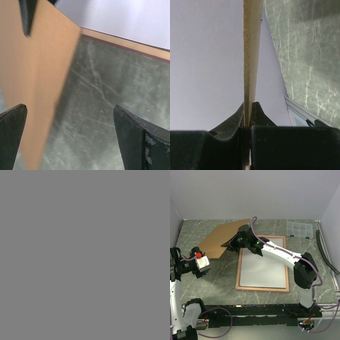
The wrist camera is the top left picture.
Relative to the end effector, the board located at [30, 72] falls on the left.
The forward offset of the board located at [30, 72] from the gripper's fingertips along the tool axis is 8 centimeters.
